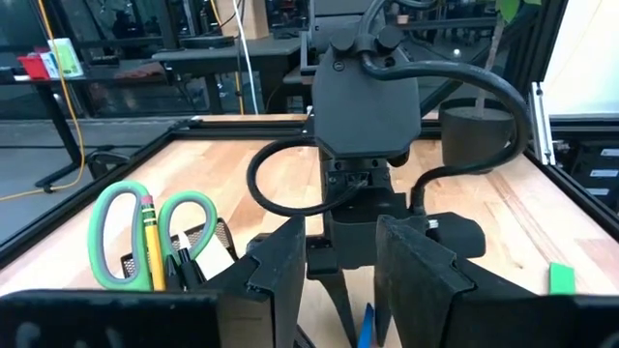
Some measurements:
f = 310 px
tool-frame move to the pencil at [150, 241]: Left 0.11 m, down 0.05 m, forward 0.08 m
